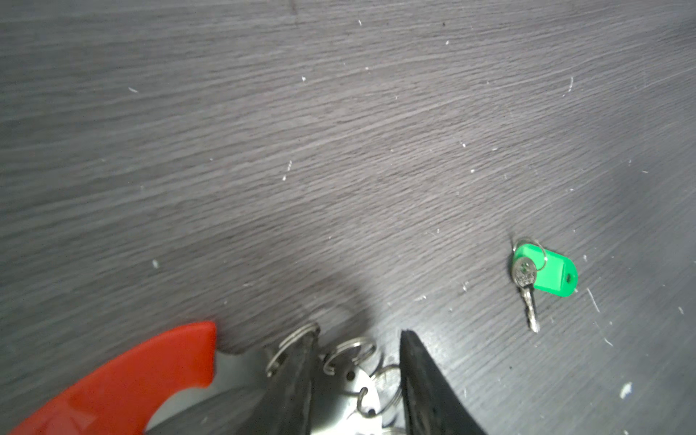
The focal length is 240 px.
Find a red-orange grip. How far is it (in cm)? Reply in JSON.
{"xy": [114, 399], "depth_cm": 7.9}
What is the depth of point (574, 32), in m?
0.180
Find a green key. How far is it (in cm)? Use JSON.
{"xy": [556, 272], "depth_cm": 14.4}
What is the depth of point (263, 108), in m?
0.108
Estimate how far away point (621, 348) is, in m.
0.157
